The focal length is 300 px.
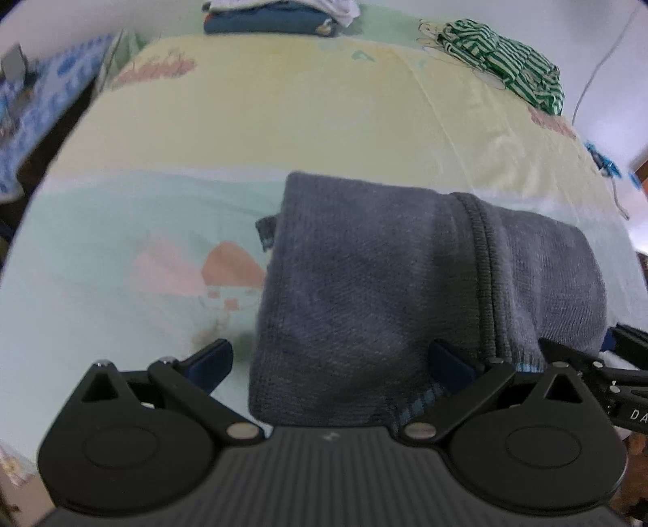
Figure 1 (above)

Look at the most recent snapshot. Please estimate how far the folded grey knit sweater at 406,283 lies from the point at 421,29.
The distance separating the folded grey knit sweater at 406,283 and the point at 421,29 is roughly 0.597 meters.

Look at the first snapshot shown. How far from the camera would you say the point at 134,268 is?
The camera sees the point at 134,268 at a depth of 0.177 meters.

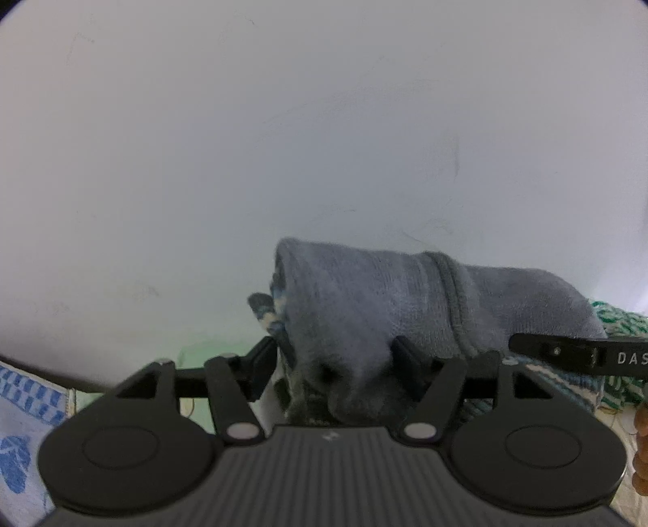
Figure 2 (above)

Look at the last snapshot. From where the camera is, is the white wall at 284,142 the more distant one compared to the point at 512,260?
no

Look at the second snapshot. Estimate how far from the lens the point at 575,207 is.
The depth of the point at 575,207 is 0.348 meters.

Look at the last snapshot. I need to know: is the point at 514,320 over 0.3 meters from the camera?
no

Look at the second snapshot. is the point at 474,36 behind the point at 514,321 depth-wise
yes

